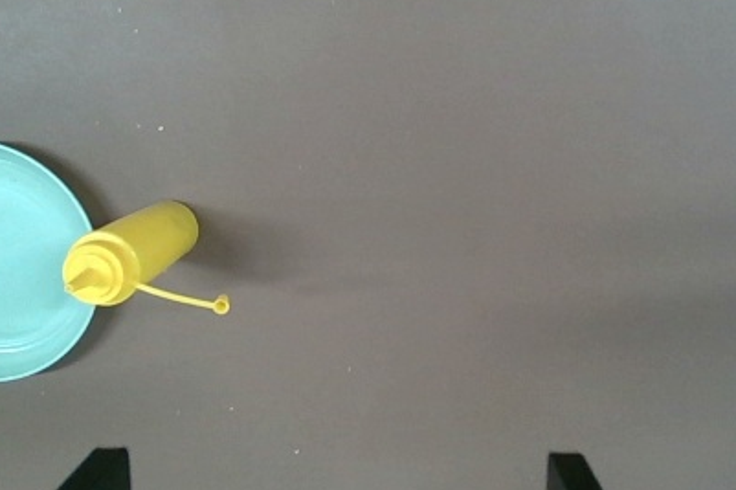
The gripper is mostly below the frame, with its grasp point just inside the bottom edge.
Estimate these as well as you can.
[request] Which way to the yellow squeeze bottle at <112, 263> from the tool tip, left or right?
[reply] left
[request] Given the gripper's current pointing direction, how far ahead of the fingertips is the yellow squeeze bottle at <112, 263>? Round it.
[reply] 10in
